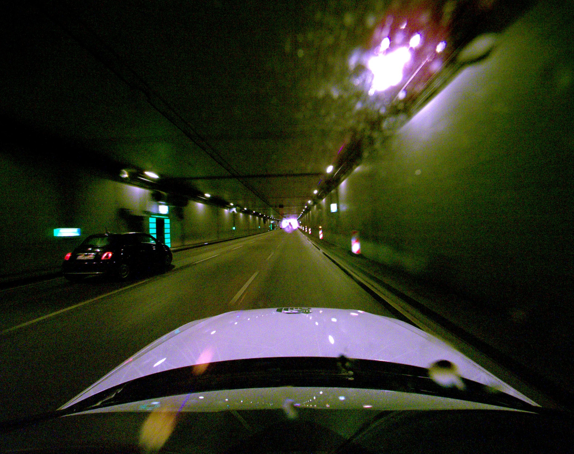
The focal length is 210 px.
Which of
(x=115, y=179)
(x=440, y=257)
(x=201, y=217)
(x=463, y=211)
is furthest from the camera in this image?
(x=201, y=217)

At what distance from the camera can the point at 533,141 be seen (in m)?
2.81

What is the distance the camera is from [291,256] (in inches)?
453

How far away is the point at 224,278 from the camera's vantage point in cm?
669

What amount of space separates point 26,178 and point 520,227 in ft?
44.0

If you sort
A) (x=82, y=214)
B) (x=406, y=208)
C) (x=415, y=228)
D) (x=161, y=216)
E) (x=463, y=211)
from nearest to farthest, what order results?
(x=463, y=211) → (x=415, y=228) → (x=406, y=208) → (x=82, y=214) → (x=161, y=216)

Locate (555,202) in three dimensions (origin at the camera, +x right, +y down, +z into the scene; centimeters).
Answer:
(319, -28, 260)

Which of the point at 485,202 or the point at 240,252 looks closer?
the point at 485,202

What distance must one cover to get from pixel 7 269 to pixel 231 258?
7.32 meters

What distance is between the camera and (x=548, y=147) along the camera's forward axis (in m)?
2.65

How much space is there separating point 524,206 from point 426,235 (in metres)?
2.25

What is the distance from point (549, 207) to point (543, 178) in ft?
1.23

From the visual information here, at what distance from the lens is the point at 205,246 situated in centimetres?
1896

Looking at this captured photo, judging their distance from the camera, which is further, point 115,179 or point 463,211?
point 115,179

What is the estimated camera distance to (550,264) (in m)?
2.66

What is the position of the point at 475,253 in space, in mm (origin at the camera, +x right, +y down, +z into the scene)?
(3225, 487, 3759)

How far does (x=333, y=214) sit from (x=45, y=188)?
1536 cm

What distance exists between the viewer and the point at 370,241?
892cm

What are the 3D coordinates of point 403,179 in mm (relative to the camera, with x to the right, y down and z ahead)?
(3204, -1300, 6132)

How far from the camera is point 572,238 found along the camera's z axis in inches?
96.3

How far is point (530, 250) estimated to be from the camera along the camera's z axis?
9.47 ft

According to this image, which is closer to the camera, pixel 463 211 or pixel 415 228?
pixel 463 211

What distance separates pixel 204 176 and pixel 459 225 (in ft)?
47.1
